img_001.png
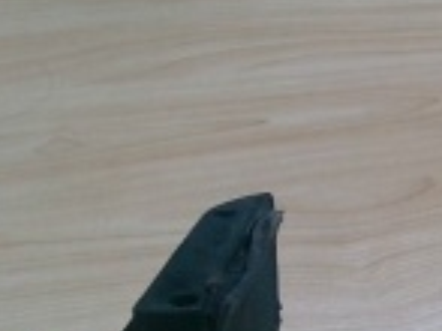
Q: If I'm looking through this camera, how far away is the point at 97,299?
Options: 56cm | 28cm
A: 28cm
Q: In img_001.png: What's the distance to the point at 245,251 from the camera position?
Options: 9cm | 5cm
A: 9cm
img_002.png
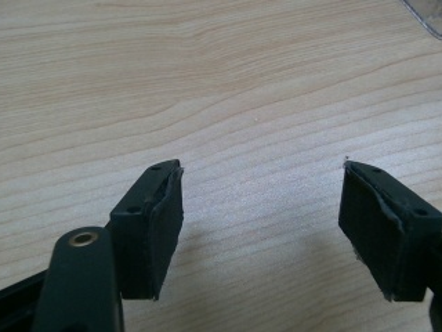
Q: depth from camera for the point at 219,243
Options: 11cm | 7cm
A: 11cm
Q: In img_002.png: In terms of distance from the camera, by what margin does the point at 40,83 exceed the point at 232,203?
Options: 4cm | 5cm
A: 4cm
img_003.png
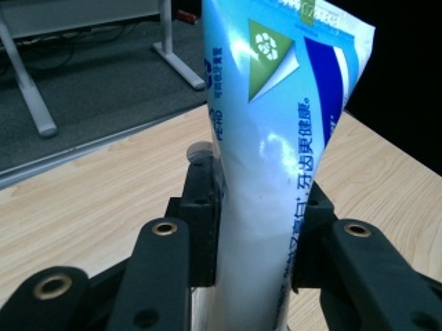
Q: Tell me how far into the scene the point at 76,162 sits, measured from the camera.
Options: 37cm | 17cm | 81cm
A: 37cm
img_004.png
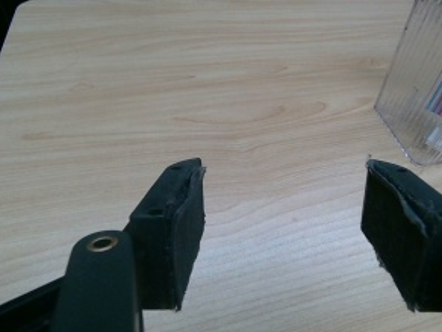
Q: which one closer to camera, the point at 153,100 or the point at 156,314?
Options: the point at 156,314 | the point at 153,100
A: the point at 156,314
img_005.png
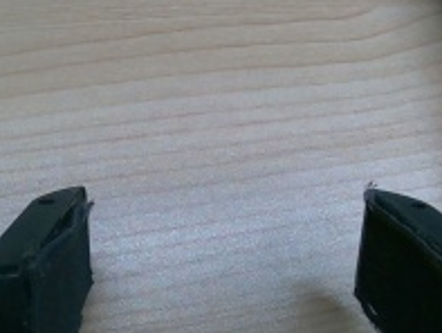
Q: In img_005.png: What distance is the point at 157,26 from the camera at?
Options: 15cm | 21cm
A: 15cm
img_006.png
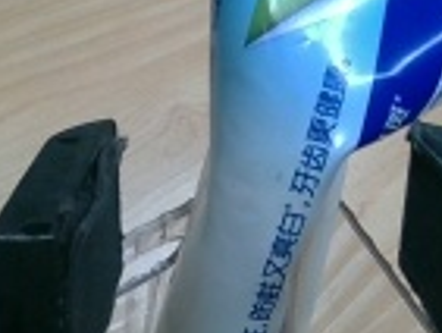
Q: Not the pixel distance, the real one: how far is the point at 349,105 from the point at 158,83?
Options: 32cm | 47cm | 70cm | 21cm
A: 21cm
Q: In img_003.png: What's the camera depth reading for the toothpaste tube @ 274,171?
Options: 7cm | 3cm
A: 7cm
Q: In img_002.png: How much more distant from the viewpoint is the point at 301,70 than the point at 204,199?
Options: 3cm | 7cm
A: 3cm
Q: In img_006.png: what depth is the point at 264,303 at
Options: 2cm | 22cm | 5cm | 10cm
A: 10cm
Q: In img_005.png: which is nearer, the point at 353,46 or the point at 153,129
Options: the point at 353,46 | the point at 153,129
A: the point at 153,129
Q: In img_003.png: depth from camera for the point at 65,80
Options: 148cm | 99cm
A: 148cm
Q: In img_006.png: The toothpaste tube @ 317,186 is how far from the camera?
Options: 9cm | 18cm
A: 9cm
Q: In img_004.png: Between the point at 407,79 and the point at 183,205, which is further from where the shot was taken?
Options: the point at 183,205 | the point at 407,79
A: the point at 407,79
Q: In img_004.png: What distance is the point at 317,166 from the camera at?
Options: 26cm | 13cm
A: 26cm
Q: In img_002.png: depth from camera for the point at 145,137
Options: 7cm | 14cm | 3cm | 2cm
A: 14cm
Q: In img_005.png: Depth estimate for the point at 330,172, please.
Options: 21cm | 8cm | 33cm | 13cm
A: 13cm
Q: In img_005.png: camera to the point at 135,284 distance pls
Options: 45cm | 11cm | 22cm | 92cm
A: 11cm
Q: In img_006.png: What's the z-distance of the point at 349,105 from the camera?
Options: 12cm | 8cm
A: 8cm
